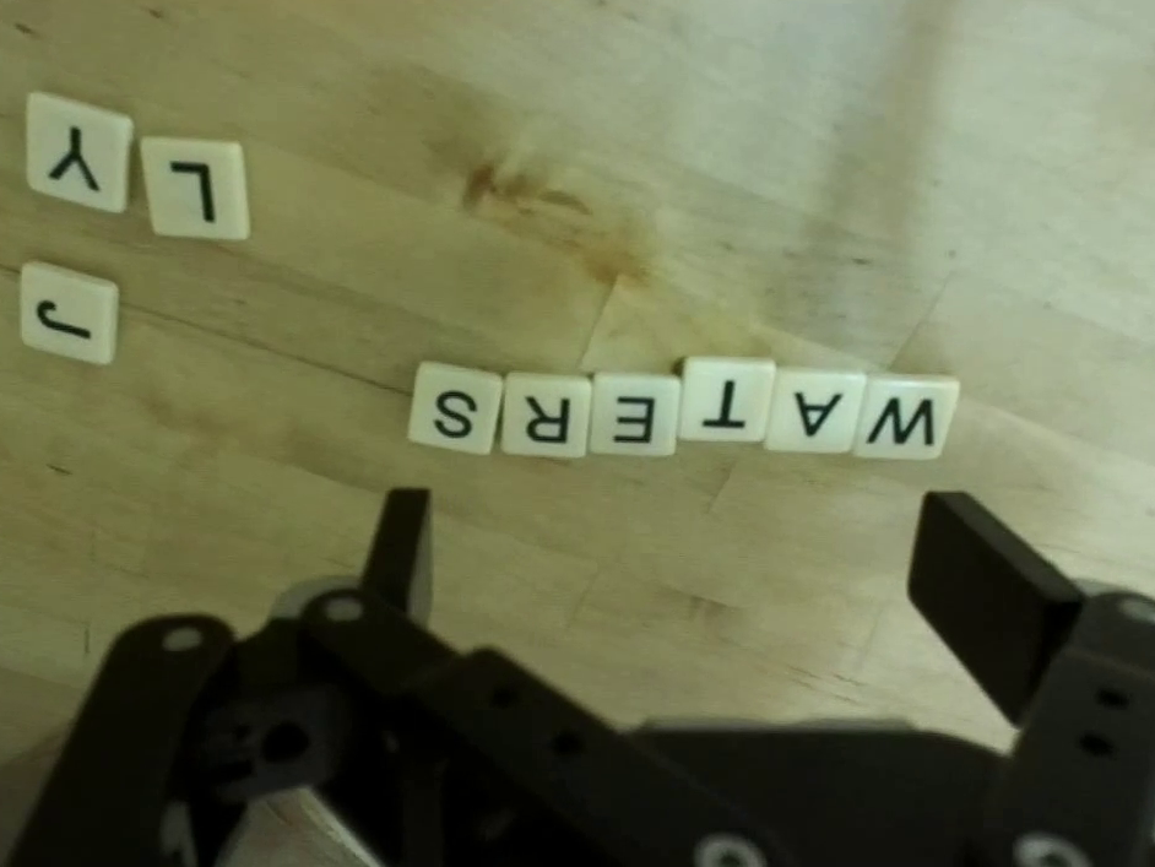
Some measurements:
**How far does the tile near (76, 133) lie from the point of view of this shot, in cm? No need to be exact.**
17 cm

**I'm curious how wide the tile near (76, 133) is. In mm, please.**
19 mm

